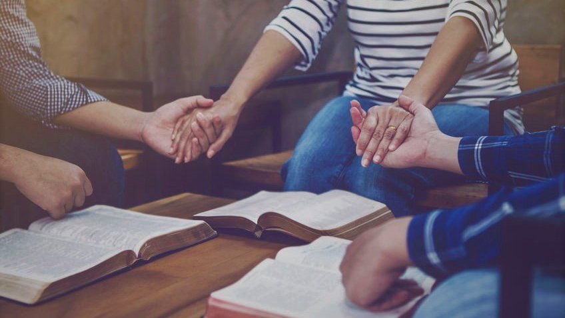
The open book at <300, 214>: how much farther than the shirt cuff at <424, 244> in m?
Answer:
Approximately 0.40 metres.
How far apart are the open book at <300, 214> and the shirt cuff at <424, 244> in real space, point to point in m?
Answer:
That's roughly 0.43 metres.
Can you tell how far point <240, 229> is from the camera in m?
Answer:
I'd estimate 1.60 metres.
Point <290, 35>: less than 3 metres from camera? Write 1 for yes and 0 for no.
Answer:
1
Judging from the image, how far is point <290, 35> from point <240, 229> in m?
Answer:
Roughly 0.59 metres in a straight line.
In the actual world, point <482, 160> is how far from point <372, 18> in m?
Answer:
~0.55 metres
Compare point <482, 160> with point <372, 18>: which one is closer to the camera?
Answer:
Point <482, 160>, by the look of it.
